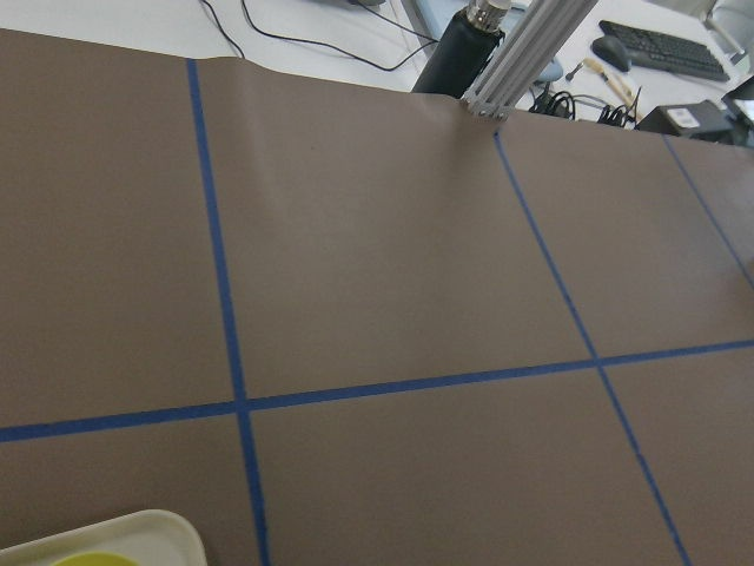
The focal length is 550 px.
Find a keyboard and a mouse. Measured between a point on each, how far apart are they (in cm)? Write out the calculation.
Keyboard: at (653, 50), depth ≈ 137.4 cm
Mouse: at (608, 47), depth ≈ 125.0 cm
Gap across the image ≈ 17.3 cm
Depth gap = 137.4 − 125.0 = 12.4 cm
Distance = √(gap across the image² + depth gap²) = √(17.3² + 12.4²) = 21.3 cm
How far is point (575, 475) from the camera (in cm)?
53.0
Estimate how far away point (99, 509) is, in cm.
36.5
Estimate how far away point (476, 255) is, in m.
0.628
